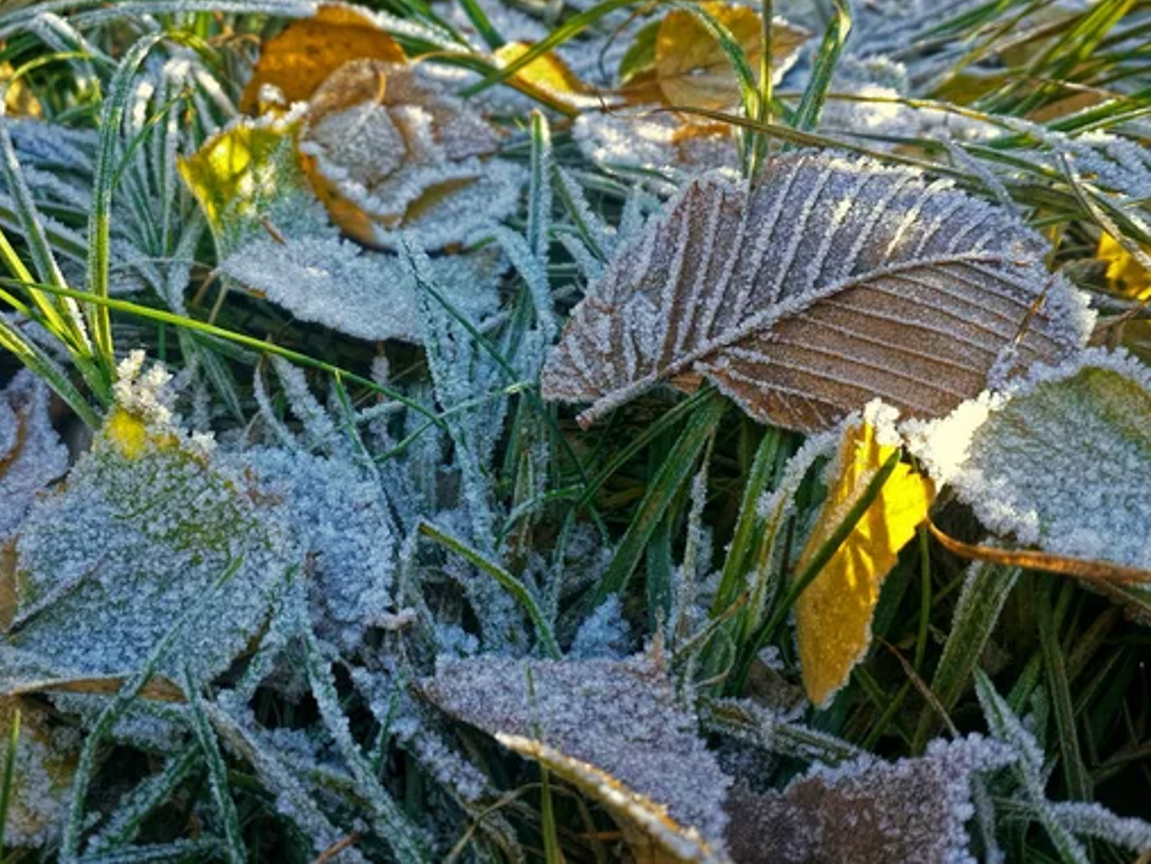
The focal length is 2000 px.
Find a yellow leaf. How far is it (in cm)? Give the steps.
Position in the image: (855, 558)
Edges: (814, 701), (884, 445)
Span in pixels = sqrt((884 - 814)^2 + (701 - 445)^2) = 265 px
True span: about 4.0 cm
Distance = focal length * true span / span in pixels = 2000 * 4.0 / 265 = 30.2 cm
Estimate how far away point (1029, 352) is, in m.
0.329
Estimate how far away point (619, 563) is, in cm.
33.4
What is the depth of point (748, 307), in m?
0.342
